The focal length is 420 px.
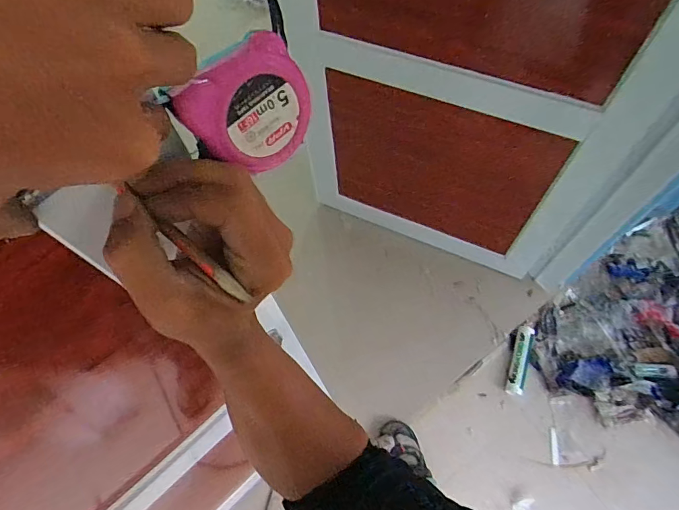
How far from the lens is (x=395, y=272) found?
5.085 ft

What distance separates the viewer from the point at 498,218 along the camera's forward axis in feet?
4.146

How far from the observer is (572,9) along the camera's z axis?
89.1 cm

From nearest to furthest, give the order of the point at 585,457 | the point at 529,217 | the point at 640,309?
1. the point at 529,217
2. the point at 585,457
3. the point at 640,309

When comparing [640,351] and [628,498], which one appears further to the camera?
[640,351]

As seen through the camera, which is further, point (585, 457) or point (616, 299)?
point (616, 299)

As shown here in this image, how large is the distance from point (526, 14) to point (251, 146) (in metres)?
1.075

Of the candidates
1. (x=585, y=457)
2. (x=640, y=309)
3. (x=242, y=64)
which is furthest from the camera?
(x=640, y=309)

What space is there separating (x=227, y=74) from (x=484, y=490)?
4.859 ft

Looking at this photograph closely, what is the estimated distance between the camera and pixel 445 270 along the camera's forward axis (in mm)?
1489

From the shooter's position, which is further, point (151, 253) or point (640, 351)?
point (640, 351)

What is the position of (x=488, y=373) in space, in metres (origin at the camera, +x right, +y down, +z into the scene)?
(0.490, 0.390, 1.396)

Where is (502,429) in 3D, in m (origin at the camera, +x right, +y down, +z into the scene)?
(0.517, 0.553, 1.343)

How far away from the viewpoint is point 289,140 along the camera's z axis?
0.805 ft

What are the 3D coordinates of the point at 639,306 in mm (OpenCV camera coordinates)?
(1040, 179, 1466)

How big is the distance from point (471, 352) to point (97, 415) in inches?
49.09

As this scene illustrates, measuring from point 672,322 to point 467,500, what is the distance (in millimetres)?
899

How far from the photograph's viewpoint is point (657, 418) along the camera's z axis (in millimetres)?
1334

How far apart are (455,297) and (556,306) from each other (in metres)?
0.357

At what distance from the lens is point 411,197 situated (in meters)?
1.516

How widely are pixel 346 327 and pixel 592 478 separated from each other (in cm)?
87.3

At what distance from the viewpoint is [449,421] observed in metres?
1.395

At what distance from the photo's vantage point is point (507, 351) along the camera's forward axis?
1.407 m
